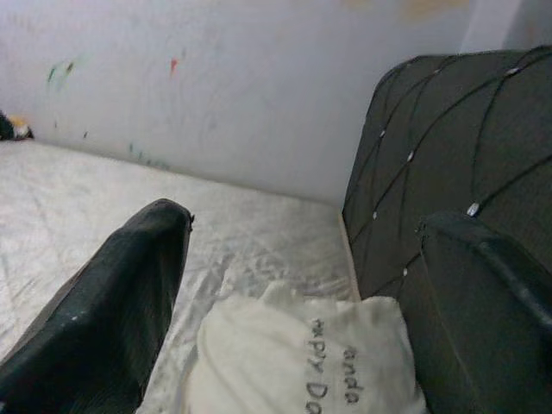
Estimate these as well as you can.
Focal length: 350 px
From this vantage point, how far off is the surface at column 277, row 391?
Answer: 0.372 meters
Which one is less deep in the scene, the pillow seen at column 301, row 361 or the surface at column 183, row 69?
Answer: the pillow seen at column 301, row 361
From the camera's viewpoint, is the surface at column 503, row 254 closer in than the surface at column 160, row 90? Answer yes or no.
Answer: yes
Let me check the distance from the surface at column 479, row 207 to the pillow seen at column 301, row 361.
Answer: 0.279 meters
